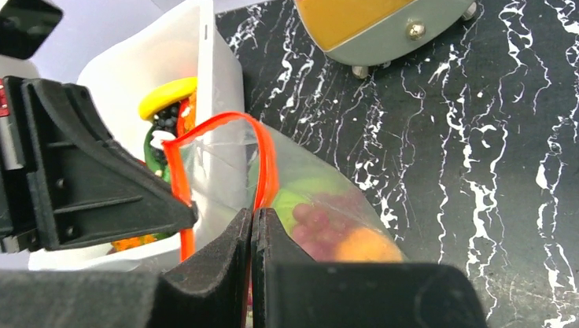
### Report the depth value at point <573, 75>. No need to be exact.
From where the picture was taken, point <573, 75> is about 39 centimeters away.

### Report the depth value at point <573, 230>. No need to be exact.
From where the picture was taken, point <573, 230> is about 33 centimeters away.

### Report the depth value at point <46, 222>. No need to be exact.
From where the picture was taken, point <46, 222> is about 19 centimeters away.

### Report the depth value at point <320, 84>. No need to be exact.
From where the picture was taken, point <320, 84> is about 55 centimeters away.

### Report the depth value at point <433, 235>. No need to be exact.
From where the picture was taken, point <433, 235> is about 38 centimeters away.

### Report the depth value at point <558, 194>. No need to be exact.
From where the picture was taken, point <558, 194> is about 35 centimeters away.

